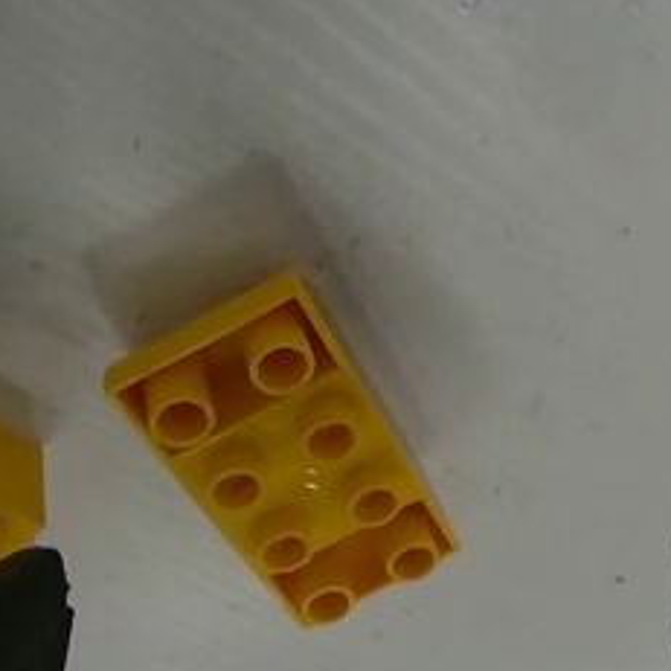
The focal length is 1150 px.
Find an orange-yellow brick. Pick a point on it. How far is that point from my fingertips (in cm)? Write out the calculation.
Where the fingertips would meet: pixel (372, 569), depth ≈ 14.9 cm
Orange-yellow brick: pixel (254, 405), depth ≈ 16.8 cm
Forward = object depth - fingertip depth = 16.8 - 14.9 = 1.9 cm
Right of the fingertips ≈ -1.8 cm
Down from the fingertips ≈ -2.1 cm
Total distance = √(forward² + right² + down²) = √(1.9² + (-1.8)² + (-2.1)²) = 3.4 cm
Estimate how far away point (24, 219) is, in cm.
16.0
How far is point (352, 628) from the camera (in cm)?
23.3
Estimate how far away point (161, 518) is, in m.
0.201
